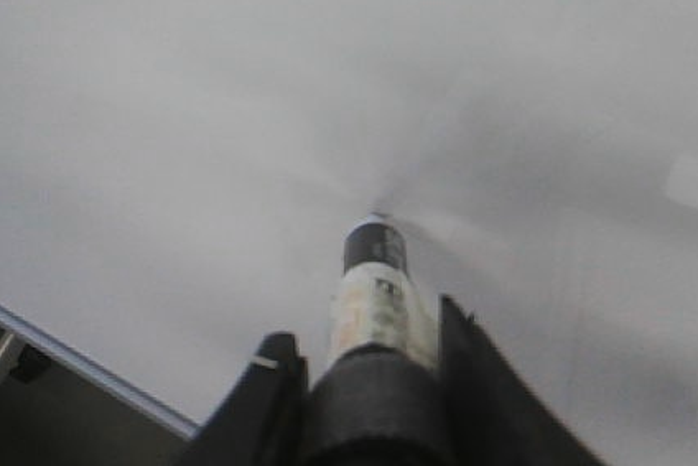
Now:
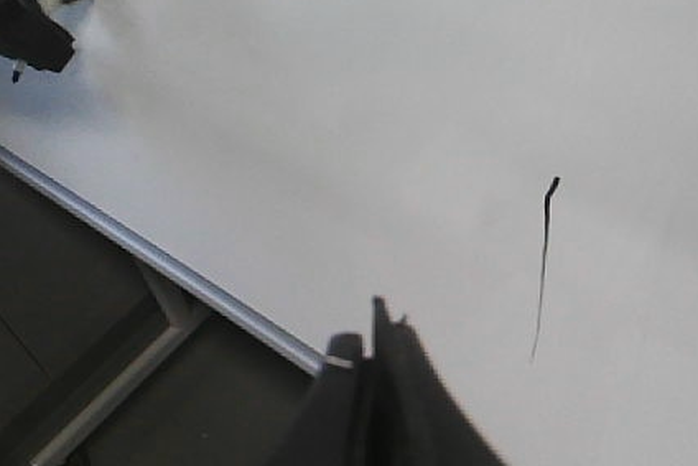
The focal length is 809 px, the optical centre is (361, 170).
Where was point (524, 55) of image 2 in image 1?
[270, 10]
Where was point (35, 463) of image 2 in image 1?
out of view
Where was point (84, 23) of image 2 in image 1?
out of view
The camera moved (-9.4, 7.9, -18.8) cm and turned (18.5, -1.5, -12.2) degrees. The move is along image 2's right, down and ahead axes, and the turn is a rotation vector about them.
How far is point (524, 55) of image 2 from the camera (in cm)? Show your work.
In image 1: (270, 10)
Lens distortion: small
Without the rotation = (270, 10) rotated by (-18.5, 1.5, 12.2) degrees = (300, 259)
Disparity in x = 300 - 524 = -224 px
Pixels from centre = 300 - 361 = -61 px
Depth = (focal length * move right - pixels from centre * move ahead) / disparity = (809 * (-9.4) - (-61) * (-18.8)) / (-224) = (-7604.6 - 1146.8) / (-224) = -8751.4 / (-224) = 39.1 cm
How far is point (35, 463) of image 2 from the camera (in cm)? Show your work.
In image 1: out of view, so can't triangulate
Depth by eye ~ 118.6 cm
